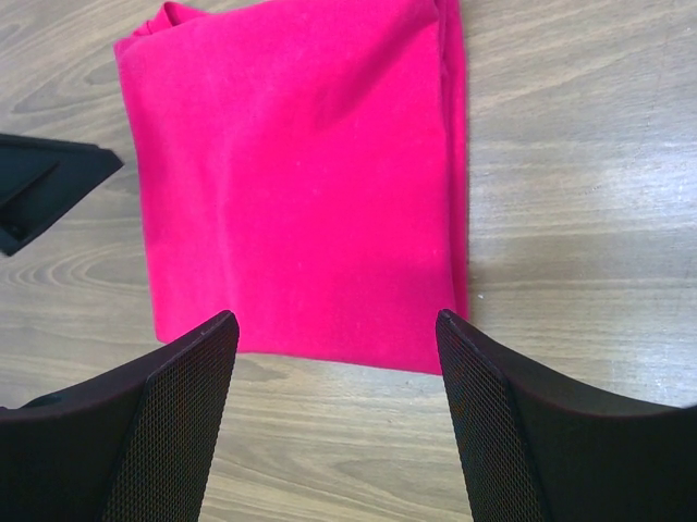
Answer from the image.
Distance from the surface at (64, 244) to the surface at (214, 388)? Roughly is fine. roughly 0.38 metres
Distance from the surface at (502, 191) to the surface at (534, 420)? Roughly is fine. roughly 0.18 metres
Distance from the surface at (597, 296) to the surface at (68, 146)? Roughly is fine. roughly 0.31 metres
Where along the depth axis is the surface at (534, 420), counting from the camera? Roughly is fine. roughly 0.07 metres
